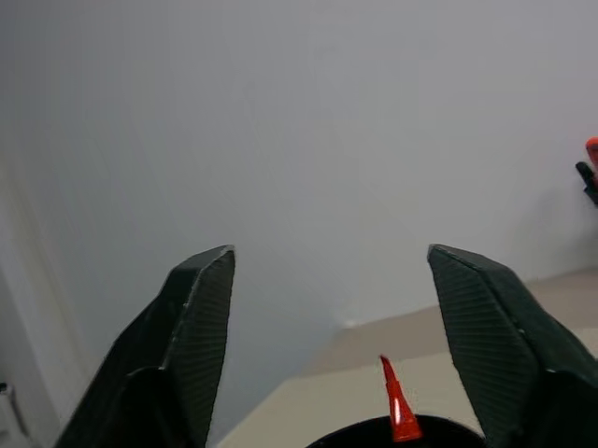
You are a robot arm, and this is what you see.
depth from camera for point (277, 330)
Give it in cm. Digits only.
83.9

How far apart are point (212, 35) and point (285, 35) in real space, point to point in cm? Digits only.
15.9

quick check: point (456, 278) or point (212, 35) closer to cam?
point (456, 278)

